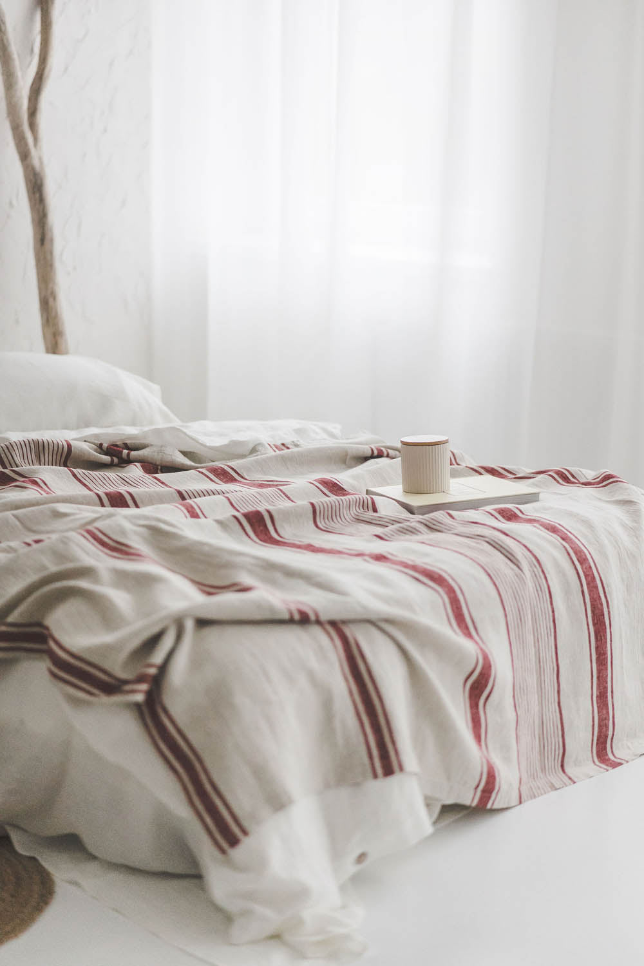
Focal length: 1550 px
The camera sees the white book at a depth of 271 centimeters.
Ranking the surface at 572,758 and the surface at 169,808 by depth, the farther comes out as the surface at 572,758.
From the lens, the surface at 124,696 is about 199 centimeters away.
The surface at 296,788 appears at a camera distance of 199 centimeters.
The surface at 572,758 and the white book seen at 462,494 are 53 centimeters apart.
